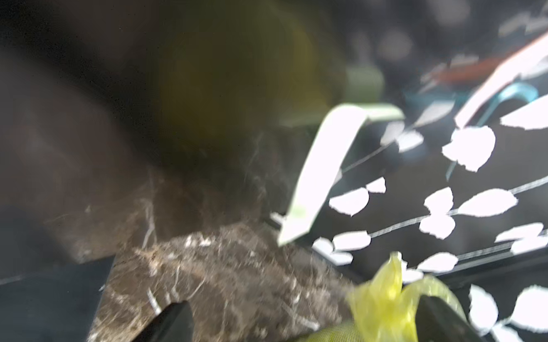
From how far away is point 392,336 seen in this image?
7.75 inches

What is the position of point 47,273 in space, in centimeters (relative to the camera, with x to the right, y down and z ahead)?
(-19.9, 8.4, 27.2)

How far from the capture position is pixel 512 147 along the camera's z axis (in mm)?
423

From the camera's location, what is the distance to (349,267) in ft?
2.478

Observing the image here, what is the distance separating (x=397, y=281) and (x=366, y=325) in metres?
0.063

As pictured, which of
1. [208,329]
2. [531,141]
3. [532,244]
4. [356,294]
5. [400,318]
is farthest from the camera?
[532,244]

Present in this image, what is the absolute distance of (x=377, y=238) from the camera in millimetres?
651

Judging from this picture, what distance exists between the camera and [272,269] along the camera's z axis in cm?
51.4

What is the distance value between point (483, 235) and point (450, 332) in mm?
701

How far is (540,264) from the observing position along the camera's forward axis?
0.637 m

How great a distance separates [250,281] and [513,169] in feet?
1.602

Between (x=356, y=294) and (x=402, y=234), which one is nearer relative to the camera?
(x=356, y=294)

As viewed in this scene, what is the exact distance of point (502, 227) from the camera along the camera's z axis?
58.6 centimetres

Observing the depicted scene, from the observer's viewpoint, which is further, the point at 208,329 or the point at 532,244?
the point at 532,244

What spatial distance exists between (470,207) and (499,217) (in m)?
0.084

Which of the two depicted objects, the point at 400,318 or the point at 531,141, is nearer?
the point at 400,318

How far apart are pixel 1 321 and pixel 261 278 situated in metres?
0.315

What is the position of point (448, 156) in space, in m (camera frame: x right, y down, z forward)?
(0.296, -0.023, 0.449)

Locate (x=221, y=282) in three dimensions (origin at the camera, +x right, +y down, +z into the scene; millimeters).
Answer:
(-74, 150, 423)

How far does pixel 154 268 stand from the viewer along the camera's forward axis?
358mm

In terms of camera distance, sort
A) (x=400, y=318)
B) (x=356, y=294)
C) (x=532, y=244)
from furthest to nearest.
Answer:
(x=532, y=244)
(x=356, y=294)
(x=400, y=318)

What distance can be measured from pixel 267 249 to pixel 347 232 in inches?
8.31

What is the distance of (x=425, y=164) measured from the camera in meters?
0.466
